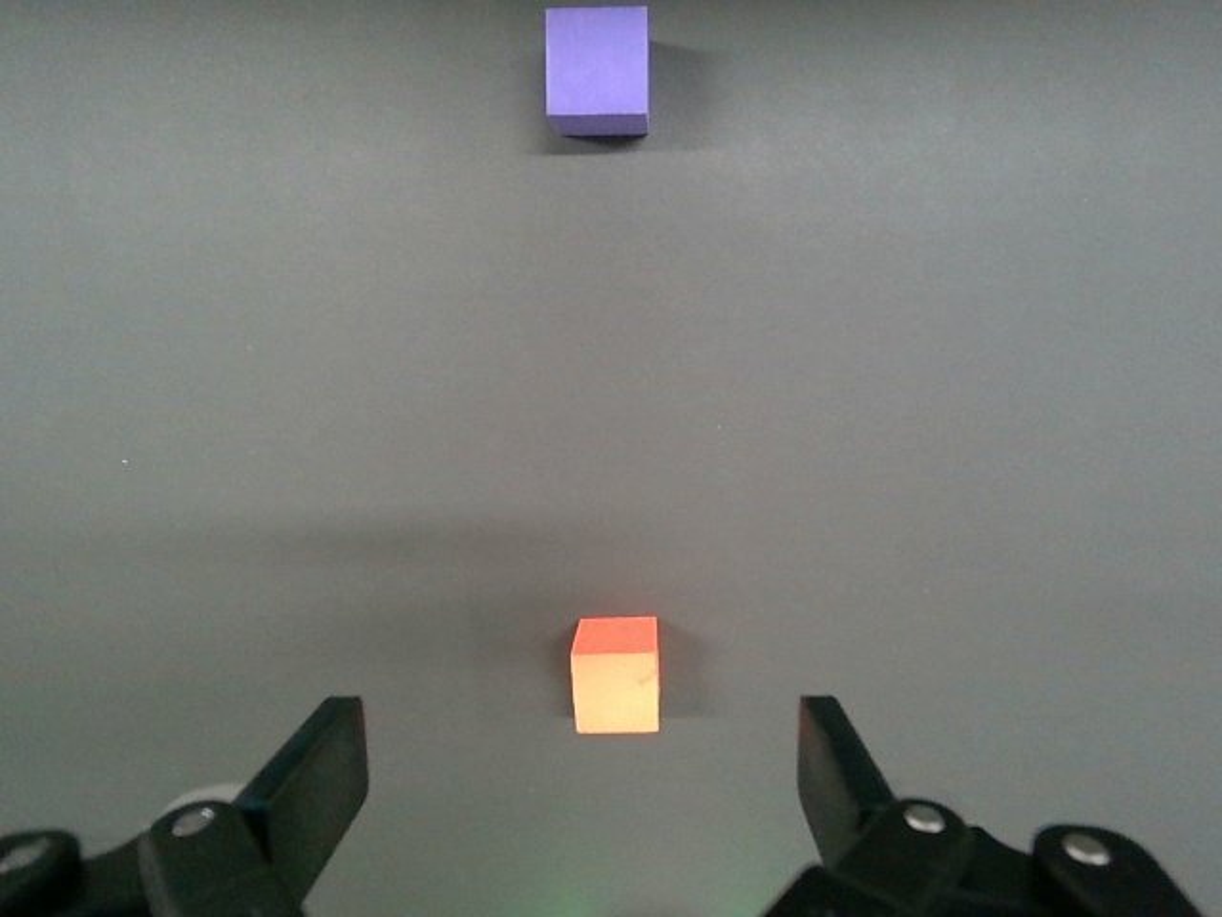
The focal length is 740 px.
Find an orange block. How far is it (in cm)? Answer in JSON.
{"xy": [613, 660], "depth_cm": 53.2}
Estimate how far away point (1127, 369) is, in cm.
51.8
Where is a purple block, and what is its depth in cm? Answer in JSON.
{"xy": [596, 42], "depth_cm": 44.6}
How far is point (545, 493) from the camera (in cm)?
56.4
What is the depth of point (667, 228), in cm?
51.8
